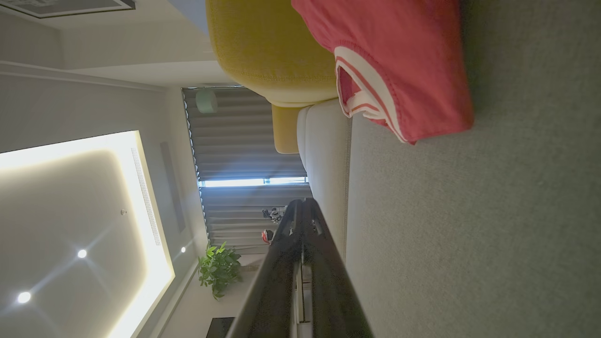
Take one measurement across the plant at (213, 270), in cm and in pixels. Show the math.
True size: about 71.4 cm
Edge pixels: (200, 282), (235, 253)
Size in pixels = sqrt((235 - 200)^2 + (282 - 253)^2) = 45 px
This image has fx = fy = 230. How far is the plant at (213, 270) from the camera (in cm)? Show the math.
Distance = focal length * true size / size in pixels = 230 * 71.4 / 45 = 364.9 cm
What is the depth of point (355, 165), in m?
0.383
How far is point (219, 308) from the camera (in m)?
3.246
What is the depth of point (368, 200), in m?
0.315
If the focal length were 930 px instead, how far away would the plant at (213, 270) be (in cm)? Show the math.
Distance = focal length * true size / size in pixels = 930 * 71.4 / 45 = 1475.6 cm
